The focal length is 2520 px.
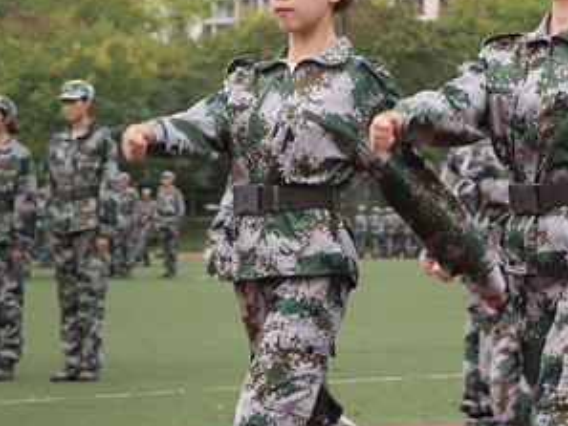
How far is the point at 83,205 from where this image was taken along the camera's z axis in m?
19.0

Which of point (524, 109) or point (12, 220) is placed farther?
point (12, 220)

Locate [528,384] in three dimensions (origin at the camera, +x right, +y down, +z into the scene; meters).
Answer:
(0.76, 0.53, 7.81)

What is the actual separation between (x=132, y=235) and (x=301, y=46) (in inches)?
1624

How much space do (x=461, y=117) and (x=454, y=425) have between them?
823 cm

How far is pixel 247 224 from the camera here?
25.8ft

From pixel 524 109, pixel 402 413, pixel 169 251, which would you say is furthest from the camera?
pixel 169 251

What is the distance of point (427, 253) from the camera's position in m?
8.67

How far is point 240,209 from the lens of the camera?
7.90m

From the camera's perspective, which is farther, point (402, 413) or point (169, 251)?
point (169, 251)

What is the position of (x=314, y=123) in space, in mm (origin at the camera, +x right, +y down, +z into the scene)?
(95, -279, 7805)

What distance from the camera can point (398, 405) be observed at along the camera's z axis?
17.4 m

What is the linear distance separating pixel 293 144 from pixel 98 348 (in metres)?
12.1

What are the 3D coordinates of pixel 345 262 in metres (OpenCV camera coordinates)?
(0.19, 0.15, 7.79)

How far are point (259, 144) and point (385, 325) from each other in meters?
20.8

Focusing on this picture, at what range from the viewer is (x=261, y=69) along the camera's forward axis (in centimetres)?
806

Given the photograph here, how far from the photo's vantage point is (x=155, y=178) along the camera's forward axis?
75.8 m

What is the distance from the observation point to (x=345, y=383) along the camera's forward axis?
19.6 metres

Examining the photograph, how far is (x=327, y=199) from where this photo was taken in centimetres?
784

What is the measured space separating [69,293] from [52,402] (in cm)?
196

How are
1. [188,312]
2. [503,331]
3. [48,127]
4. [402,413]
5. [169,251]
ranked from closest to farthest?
[503,331], [402,413], [188,312], [169,251], [48,127]

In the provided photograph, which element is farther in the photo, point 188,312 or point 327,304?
point 188,312

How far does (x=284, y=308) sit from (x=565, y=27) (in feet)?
4.02
